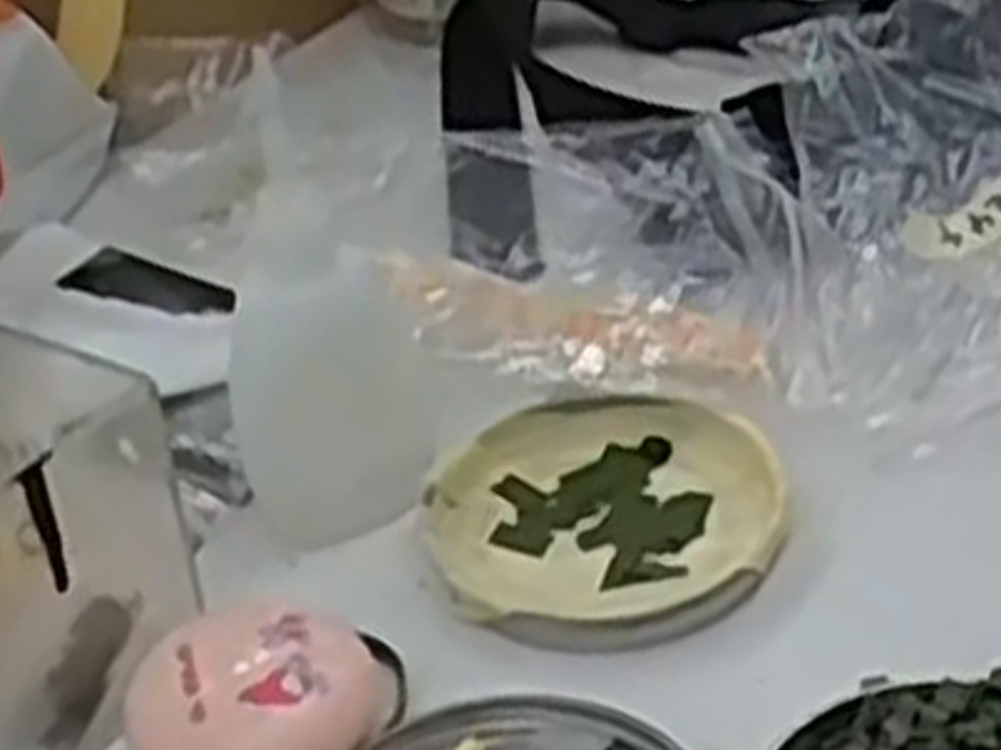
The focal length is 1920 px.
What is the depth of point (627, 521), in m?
0.426
